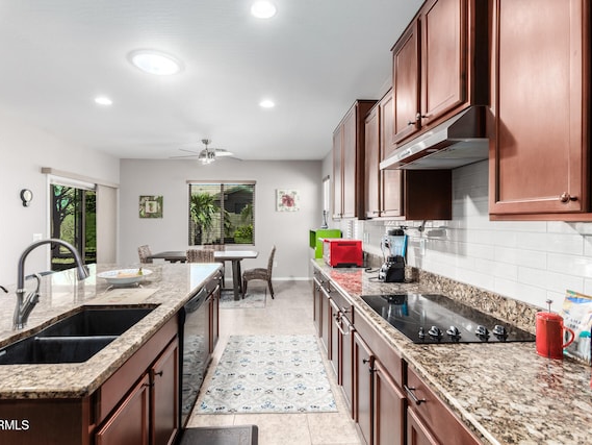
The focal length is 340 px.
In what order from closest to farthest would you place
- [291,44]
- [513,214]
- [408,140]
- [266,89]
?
[513,214]
[408,140]
[291,44]
[266,89]

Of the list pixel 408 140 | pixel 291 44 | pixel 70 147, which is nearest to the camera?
pixel 408 140

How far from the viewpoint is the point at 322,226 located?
21.6 ft

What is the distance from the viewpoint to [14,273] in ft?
13.3

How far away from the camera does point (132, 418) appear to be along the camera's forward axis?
126 cm

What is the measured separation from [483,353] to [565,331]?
0.29m

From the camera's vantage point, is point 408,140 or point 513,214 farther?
point 408,140

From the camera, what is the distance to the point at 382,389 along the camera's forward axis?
1509 mm

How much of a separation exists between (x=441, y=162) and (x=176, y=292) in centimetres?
173

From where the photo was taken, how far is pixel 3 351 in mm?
1217

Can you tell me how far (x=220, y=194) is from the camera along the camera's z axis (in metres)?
7.10

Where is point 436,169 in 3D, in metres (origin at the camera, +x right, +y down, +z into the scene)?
(0.87, -0.33, 2.12)

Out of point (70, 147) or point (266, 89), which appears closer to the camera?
point (266, 89)

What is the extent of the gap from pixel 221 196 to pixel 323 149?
245 centimetres

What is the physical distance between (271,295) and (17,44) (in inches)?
177

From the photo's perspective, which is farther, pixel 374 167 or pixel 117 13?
pixel 374 167

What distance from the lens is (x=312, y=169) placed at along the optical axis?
7.08 m

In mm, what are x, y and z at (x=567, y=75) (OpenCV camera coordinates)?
(703, -380, 896)

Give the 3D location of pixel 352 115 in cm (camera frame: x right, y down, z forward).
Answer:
(52, -99, 313)

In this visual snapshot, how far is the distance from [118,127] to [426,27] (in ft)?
14.0

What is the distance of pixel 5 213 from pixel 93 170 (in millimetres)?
2183

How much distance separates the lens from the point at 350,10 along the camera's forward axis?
2.00 m

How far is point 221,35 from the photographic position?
227 cm
